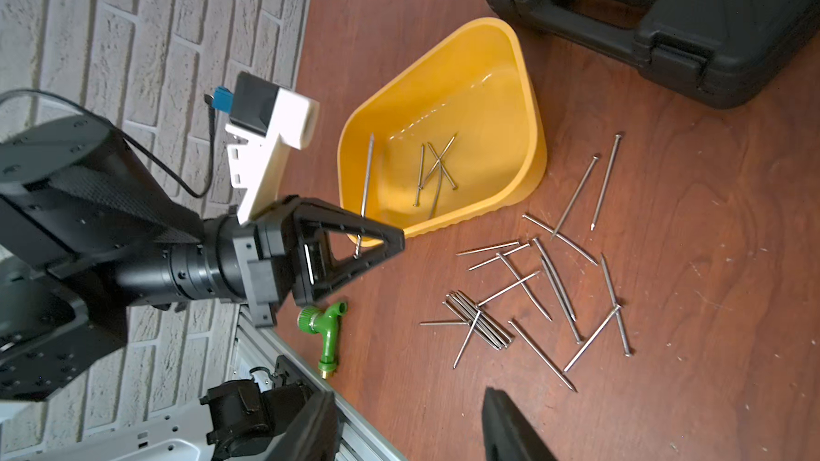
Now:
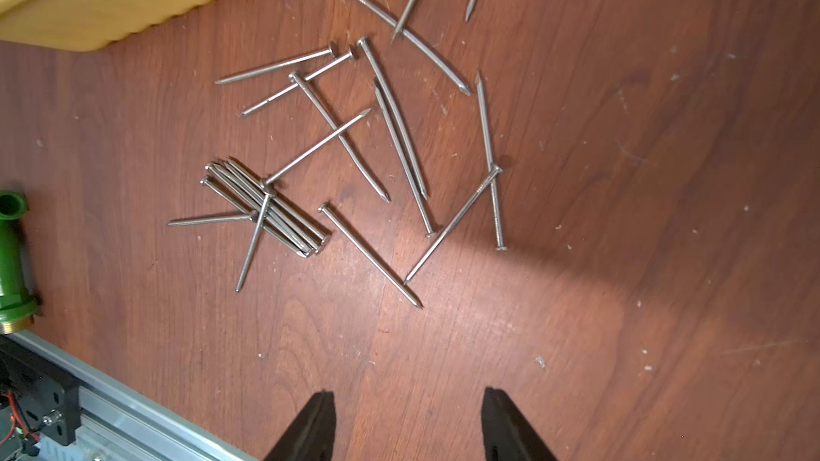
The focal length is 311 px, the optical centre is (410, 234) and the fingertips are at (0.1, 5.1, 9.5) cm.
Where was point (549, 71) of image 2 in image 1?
[644, 254]
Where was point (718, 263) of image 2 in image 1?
[805, 381]
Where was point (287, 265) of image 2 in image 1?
[486, 354]
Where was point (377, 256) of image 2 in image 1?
[544, 353]
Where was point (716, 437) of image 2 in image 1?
out of view
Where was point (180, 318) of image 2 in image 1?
[415, 382]
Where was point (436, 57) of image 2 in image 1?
[574, 246]
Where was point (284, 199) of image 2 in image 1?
[487, 315]
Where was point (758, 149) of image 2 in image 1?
[807, 303]
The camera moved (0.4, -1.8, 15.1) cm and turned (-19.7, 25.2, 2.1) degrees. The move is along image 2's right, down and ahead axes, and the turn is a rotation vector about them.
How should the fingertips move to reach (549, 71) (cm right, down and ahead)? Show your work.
In image 1: (644, 254)
Lens distortion: small, but non-square pixels can throw off triangulation
Depth by eye ≈ 12.7 cm
Right of the camera ≈ 5.7 cm
Down from the camera ≈ -6.2 cm
From the fingertips = (right, down, depth) − fingertips = (5.7, -6.2, 12.7) − (0.1, 5.1, 9.5) = (5.6, -11.3, 3.2) cm
Between the fingers? no
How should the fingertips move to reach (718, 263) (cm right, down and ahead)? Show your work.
In image 1: (805, 381)
Lens distortion: small
Corrected for the turn = (805, 381) rotated by (19.7, -25.2, -2.1) degrees = (554, 232)
Parallax in x = 554 − 718 = -164 px
Pixels from centre = 554 − 410 = 144 px
Depth = (focal length × move right − pixels from centre × move ahead) / parallax = (311 × 0.4 − 144 × 15.1) / (-164) = (124.4 − 2174.4) / (-164) = -2050 / (-164) = 12.5 cm
Right of the camera = (x − centre x) × depth / focal length = (718 − 410) × 12.5 / 311 = 12.4 cm
Down from the camera = (y − centre y) × depth / focal length = (263 − 234) × 12.5 / 311 = 1.2 cm
From the fingertips = (right, down, depth) − fingertips = (12.4, 1.2, 12.5) − (0.1, 5.1, 9.5) = (12.3, -3.9, 3.0) cm
Between the fingers? no
